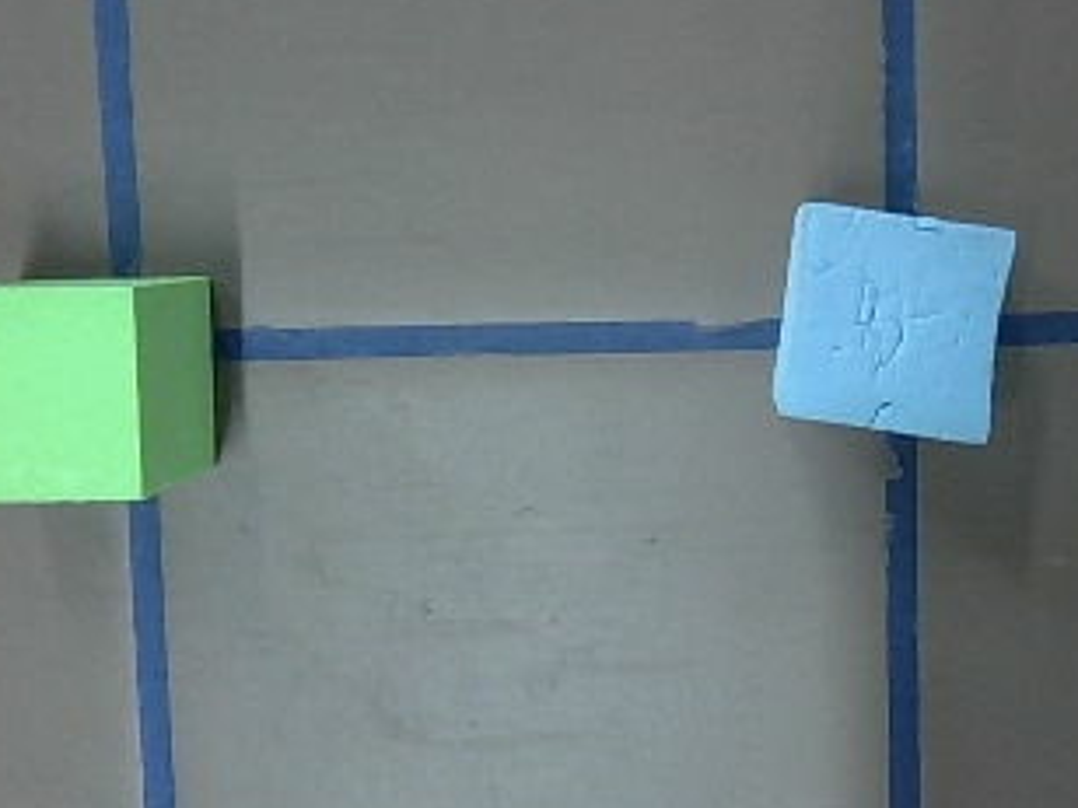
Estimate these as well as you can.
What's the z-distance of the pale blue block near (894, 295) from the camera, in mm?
Approximately 444 mm.
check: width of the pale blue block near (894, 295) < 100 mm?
Yes
